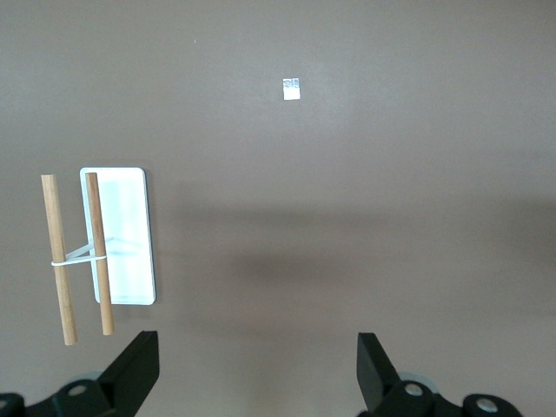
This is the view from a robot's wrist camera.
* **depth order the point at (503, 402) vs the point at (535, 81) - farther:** the point at (535, 81)
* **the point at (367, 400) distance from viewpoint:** 5 inches
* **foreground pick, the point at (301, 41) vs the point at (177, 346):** the point at (301, 41)
